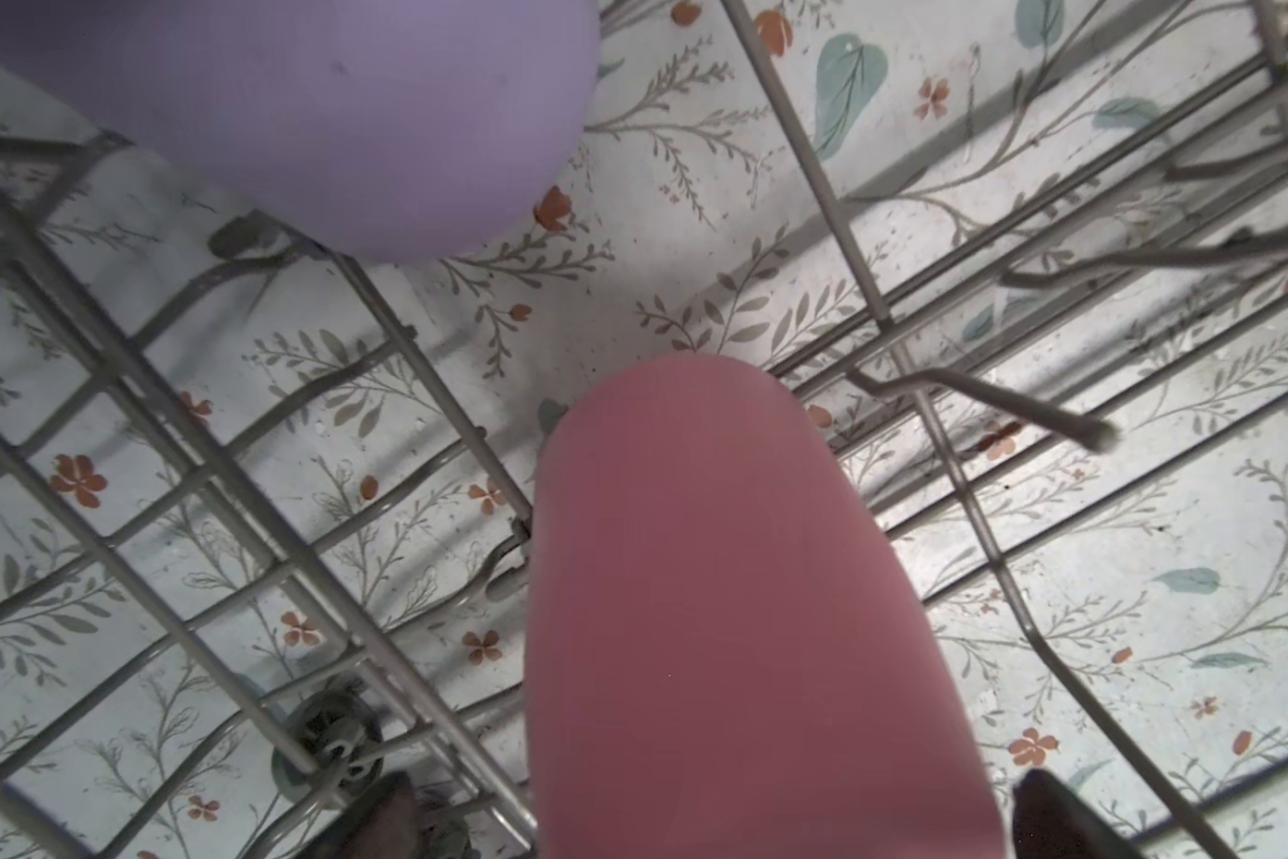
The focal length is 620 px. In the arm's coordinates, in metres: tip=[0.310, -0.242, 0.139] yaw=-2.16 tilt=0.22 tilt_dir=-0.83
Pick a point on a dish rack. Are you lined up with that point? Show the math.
Dish rack: pixel (858, 353)
Going straight down, the gripper lands at: (695, 518)
Gap right in the image ~ 0.051 m
Gap up in the image ~ 0.052 m
Image right, in the arm's axes = (cos(yaw), sin(yaw)) = (cos(-2.16), sin(-2.16)) = (-0.556, -0.831)
Image up, in the arm's axes = (-sin(yaw), cos(yaw)) = (0.831, -0.556)
Move = gap right * image right + gap up * image up = 0.051 * (-0.556, -0.831) + 0.052 * (0.831, -0.556) = (0.015, -0.071) m
Target = tip + move = (0.310, -0.242) + (0.015, -0.071) = (0.325, -0.313) m
Distance to move = sqrt(0.015**2 + (-0.071)**2) = 0.073 m
Lined up (within 0.02 m)? 0.073 >= 0.02, so no
